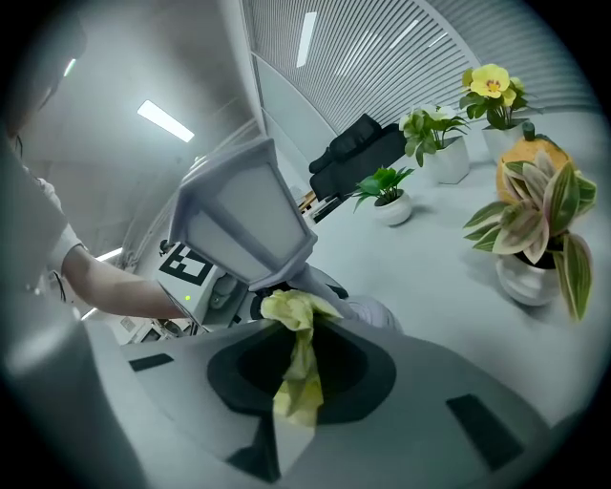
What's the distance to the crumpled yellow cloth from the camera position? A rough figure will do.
I'd say 0.09 m.
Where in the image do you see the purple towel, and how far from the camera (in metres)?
I can't answer that: there isn't a purple towel in the photo.
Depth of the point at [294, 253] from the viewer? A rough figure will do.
Estimated at 0.07 m.
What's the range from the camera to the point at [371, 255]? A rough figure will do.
It's 0.21 m away.
